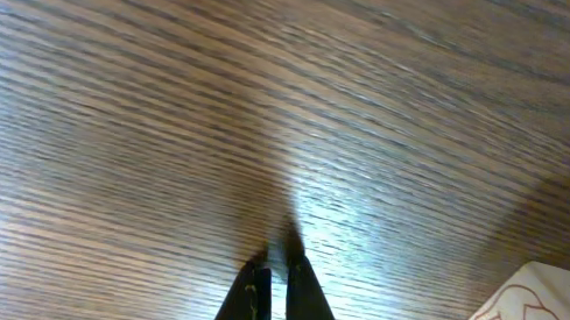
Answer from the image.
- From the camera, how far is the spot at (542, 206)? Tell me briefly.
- Around 10.1 centimeters.
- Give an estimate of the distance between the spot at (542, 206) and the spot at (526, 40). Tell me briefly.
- It's about 4.7 centimeters.
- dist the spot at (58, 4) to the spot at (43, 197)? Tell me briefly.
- approx 4.1 centimeters
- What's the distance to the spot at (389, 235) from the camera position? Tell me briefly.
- About 9.8 centimeters from the camera.
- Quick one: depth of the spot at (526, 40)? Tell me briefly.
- Around 7.6 centimeters.
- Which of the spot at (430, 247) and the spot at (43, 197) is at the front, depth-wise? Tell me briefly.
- The spot at (43, 197) is nearer the lens.
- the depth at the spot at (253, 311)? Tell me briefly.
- It's roughly 7.0 centimeters from the lens.
